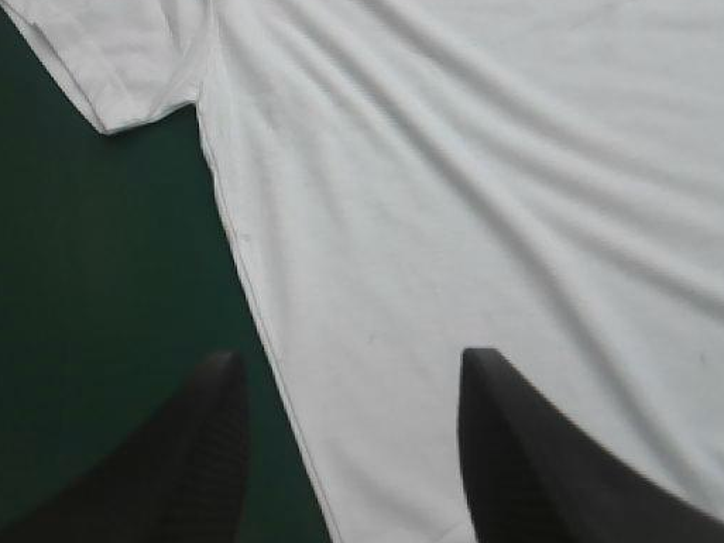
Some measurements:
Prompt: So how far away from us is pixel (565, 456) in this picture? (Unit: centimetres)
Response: I'd say 8.4 cm.

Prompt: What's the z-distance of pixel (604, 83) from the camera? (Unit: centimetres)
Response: Estimated at 38.2 cm.

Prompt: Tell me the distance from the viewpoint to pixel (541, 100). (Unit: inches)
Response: It's 15.1 in away.

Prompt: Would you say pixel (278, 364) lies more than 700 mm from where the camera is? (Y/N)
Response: N

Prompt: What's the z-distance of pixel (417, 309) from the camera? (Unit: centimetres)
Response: About 35.7 cm from the camera.

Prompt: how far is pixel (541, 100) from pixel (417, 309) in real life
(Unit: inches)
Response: Somewhere around 5.4 in.

